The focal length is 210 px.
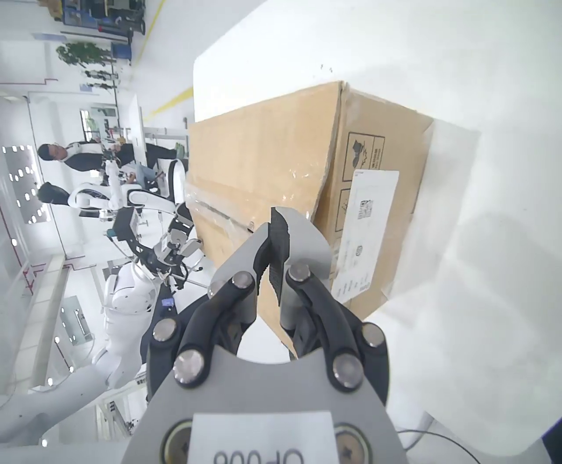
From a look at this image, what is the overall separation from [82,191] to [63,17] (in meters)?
4.205

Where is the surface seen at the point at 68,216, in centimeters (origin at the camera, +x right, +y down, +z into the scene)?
(-537.3, -12.9, 517.7)

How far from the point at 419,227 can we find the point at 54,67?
7335mm

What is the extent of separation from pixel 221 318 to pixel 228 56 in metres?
0.622

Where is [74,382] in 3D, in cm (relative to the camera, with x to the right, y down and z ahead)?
(-48.3, 39.1, 45.2)

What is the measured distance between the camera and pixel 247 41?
42.9cm

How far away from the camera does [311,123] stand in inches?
5.55

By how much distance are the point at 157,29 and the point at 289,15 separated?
394.4 cm

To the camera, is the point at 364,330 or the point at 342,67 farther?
the point at 342,67

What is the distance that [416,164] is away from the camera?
20.9 centimetres

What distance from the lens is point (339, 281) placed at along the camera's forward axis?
18.6 cm

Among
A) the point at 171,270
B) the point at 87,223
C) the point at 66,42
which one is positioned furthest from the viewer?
the point at 87,223

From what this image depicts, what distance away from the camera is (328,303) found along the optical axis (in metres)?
0.075

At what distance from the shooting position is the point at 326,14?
0.902ft

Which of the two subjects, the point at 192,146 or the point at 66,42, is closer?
the point at 192,146

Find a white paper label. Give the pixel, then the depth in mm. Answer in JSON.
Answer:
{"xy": [366, 228], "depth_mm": 186}

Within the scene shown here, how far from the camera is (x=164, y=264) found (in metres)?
0.429

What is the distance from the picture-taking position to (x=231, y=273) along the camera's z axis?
0.294 ft
